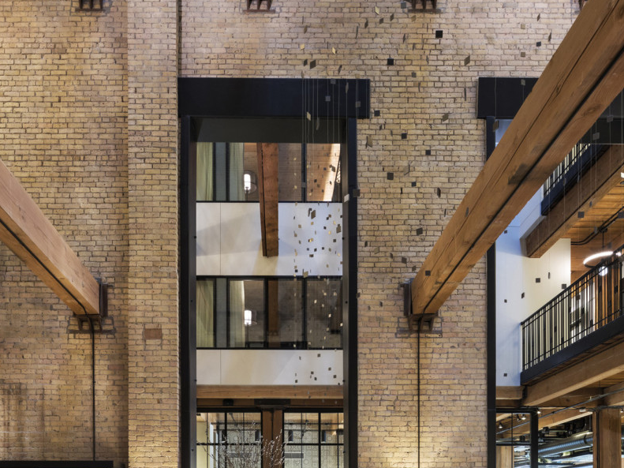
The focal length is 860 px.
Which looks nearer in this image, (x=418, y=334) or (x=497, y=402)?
(x=418, y=334)

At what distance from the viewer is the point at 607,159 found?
502 inches

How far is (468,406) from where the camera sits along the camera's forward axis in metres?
10.5

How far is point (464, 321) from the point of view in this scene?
1074 centimetres

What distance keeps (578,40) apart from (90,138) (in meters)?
7.39

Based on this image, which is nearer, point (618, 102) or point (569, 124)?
point (569, 124)

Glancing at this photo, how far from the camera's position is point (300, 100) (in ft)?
35.7

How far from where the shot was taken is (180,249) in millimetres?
10636

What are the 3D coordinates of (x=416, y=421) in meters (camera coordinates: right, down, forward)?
(1.27, 2.27, 10.45)

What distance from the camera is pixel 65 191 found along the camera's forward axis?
10.8 metres

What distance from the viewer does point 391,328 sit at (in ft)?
35.0

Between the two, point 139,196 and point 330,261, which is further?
point 330,261

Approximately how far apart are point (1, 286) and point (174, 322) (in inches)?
89.8

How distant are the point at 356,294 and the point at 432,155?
1994 millimetres

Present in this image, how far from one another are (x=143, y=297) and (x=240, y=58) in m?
3.27

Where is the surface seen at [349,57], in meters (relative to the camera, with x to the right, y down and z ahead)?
(0.47, -2.23, 11.10)

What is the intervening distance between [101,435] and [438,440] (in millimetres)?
4095

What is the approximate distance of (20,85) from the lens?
10961 millimetres

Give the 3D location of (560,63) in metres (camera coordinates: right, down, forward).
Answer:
(1.45, -0.99, 5.19)

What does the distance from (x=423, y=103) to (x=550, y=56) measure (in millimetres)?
1805

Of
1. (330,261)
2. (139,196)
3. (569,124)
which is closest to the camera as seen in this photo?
(569,124)

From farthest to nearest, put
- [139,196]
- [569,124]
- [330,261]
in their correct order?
1. [330,261]
2. [139,196]
3. [569,124]

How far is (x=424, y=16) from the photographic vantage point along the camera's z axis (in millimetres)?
11272
